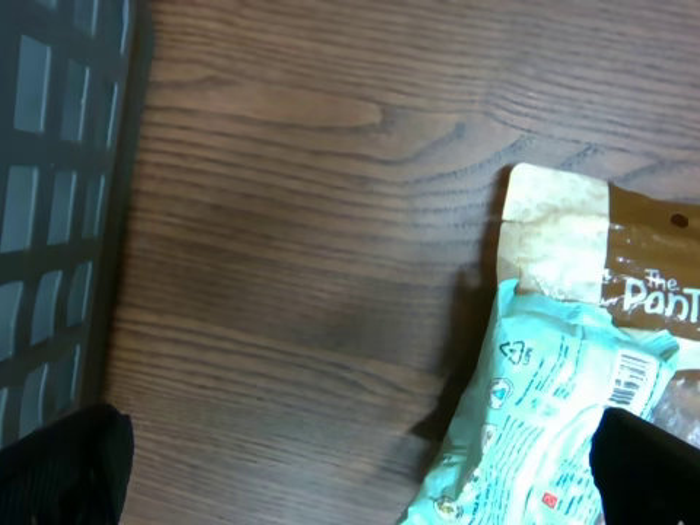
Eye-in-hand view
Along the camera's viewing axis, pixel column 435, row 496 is 0.195 m out.
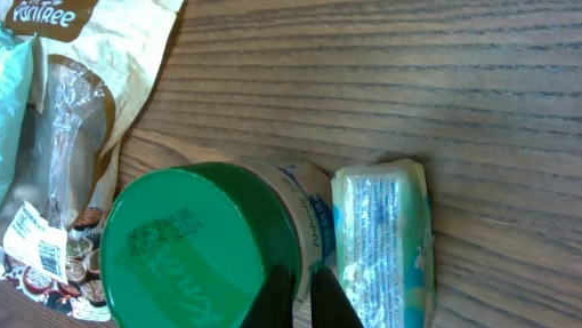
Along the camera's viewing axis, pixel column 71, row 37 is 0.210 m out.
